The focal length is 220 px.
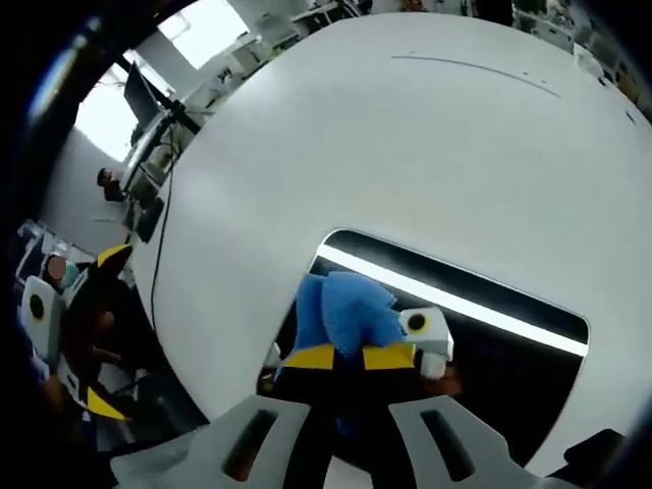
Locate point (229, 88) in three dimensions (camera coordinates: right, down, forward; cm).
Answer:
(-217.9, -322.7, 297.5)

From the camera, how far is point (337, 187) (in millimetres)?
181

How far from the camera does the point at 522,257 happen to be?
0.361 feet

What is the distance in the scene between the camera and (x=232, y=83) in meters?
2.946

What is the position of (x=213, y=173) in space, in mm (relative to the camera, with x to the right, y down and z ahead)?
(-197, -119, 281)

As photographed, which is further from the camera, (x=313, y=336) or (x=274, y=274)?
(x=274, y=274)

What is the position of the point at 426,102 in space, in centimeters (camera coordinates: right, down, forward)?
(9.7, -16.4, 18.4)

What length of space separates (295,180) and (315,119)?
0.324 ft

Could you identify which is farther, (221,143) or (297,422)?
(221,143)

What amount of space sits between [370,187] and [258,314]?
5.55 inches

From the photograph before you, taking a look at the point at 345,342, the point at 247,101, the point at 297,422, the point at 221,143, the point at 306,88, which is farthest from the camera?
the point at 247,101

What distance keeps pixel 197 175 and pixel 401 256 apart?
0.367 meters

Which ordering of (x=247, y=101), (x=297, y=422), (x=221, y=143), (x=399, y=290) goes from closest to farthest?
(x=297, y=422) → (x=399, y=290) → (x=221, y=143) → (x=247, y=101)

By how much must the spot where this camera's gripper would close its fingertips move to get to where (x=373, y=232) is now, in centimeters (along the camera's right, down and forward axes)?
(1.4, -6.8, 2.8)

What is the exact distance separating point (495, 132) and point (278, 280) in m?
0.246

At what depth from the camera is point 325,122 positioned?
0.222 m

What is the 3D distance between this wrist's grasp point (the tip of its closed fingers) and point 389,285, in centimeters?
3.9

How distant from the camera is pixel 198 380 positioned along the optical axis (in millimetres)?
169

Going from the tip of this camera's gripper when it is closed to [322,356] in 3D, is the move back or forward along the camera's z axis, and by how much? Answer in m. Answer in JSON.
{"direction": "back", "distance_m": 0.039}

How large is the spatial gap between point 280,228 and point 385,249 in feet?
0.318

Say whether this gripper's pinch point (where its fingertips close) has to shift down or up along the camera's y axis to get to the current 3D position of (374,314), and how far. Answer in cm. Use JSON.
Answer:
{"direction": "up", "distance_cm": 2.2}

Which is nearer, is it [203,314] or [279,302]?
[279,302]

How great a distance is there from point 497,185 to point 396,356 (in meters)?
0.147

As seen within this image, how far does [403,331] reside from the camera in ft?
0.362

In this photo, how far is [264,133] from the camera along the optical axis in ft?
0.864

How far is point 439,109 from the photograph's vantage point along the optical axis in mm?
175

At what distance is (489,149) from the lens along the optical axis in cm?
14.3
